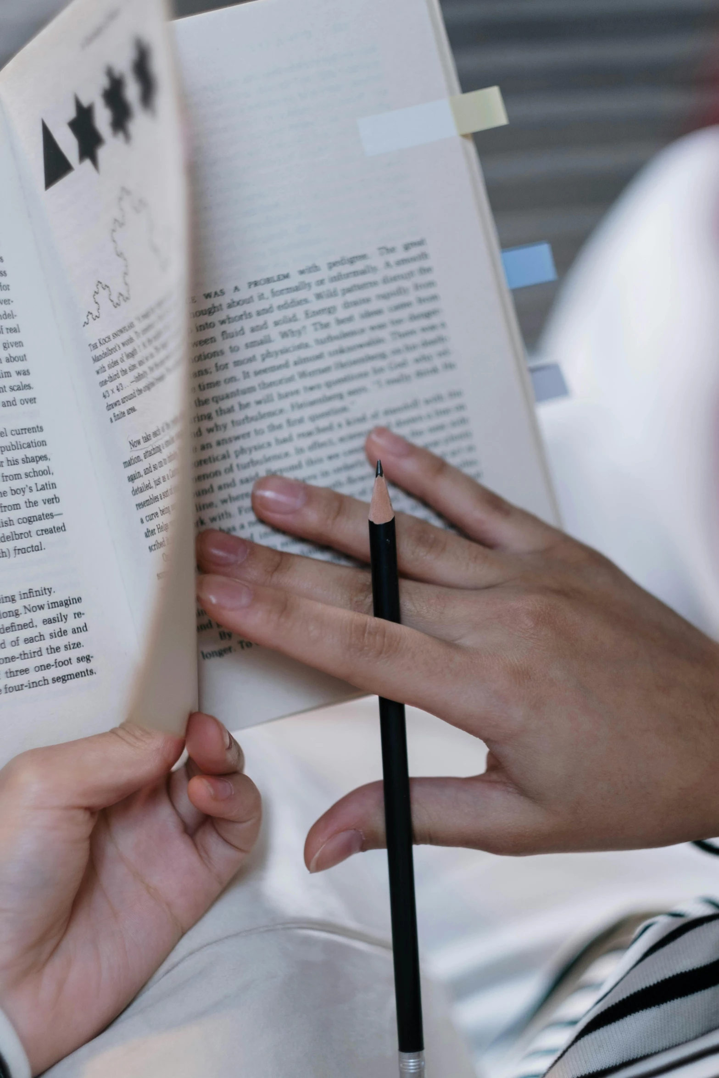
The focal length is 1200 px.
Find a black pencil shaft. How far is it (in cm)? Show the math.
Location: (396, 805)
Edges: (383, 525), (413, 1051)
Apparent size = sqrt((413 - 383)^2 + (1051 - 525)^2) = 527 px
True size: about 14.0 cm
Depth = focal length * true size / apparent size = 1200 * 14.0 / 527 = 31.9 cm
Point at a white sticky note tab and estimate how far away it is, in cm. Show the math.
Location: (432, 121)
Edges: (360, 138), (504, 105)
Apparent size = sqrt((504 - 360)^2 + (138 - 105)^2) = 148 px
True size: about 4.8 cm
Depth = focal length * true size / apparent size = 1200 * 4.8 / 148 = 38.9 cm
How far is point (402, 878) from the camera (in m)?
0.315
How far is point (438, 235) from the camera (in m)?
0.391
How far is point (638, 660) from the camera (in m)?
0.349
